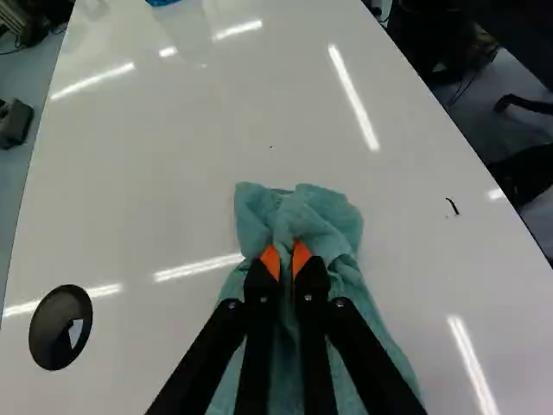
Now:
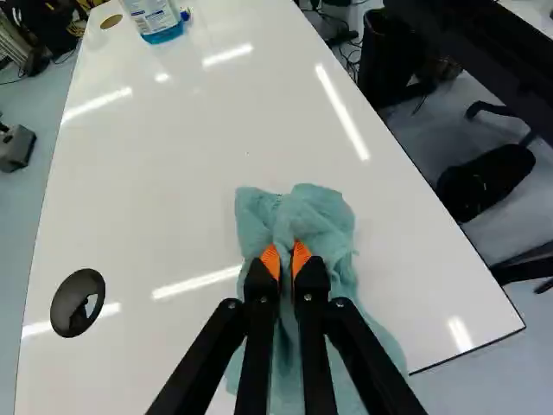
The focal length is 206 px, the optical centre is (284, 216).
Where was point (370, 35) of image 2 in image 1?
[398, 13]
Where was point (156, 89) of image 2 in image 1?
[158, 65]
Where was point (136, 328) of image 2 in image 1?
[128, 367]
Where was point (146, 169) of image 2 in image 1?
[143, 163]
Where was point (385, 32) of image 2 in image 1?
[416, 10]
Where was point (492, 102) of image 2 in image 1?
[524, 96]
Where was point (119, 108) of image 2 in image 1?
[114, 87]
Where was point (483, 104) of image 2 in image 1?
[514, 97]
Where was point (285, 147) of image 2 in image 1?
[315, 144]
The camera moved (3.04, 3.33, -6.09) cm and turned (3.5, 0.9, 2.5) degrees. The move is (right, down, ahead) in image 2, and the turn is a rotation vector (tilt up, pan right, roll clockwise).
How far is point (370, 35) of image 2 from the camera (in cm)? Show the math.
Match in image 1: (398, 13)
Lens distortion: too large to triangulate
Depth by eye ≈ 105.8 cm
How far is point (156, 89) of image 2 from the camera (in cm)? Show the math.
Match in image 1: (158, 65)
Lens distortion: small
Corrected for the turn = (158, 65) rotated by (-3.5, -0.9, -2.5) degrees = (153, 88)
Parallax in x = 153 - 156 = -3 px, too small to triangulate
Depth by eye ≈ 43.1 cm
